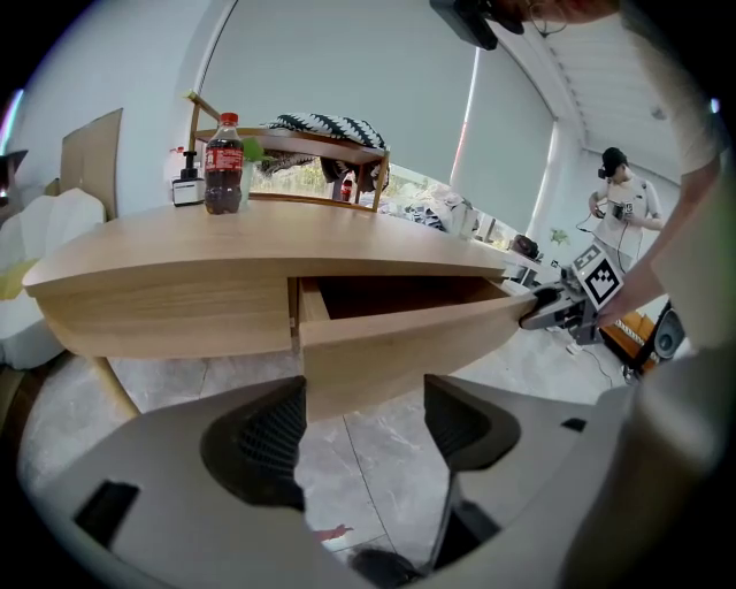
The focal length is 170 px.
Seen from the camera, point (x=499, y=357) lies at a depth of 0.730 m.
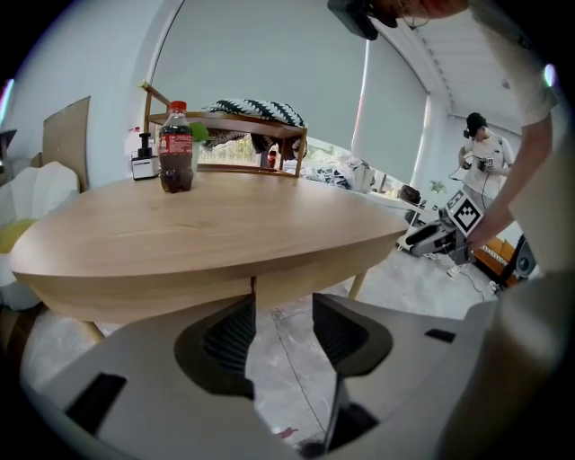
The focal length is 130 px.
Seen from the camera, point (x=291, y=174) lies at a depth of 0.628 m.
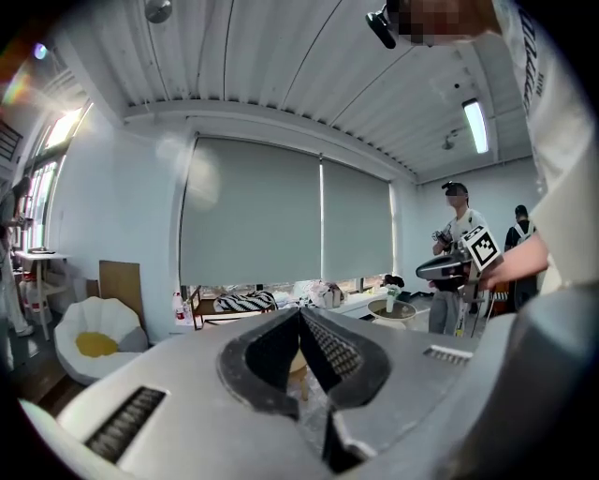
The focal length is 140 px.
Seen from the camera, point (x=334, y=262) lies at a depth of 1.958 m.
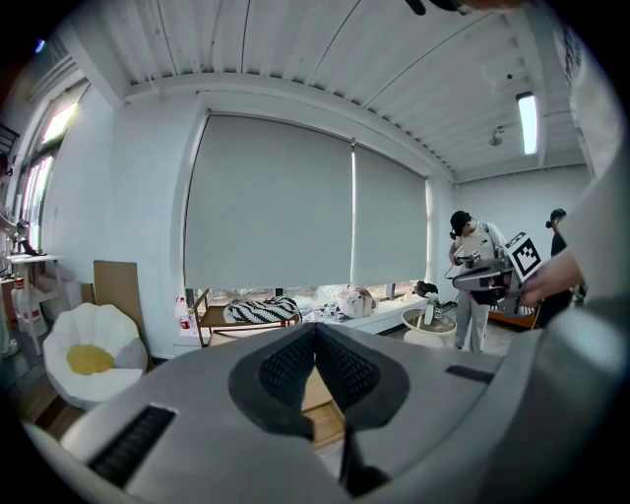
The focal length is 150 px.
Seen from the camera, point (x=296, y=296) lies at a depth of 1.847 m.
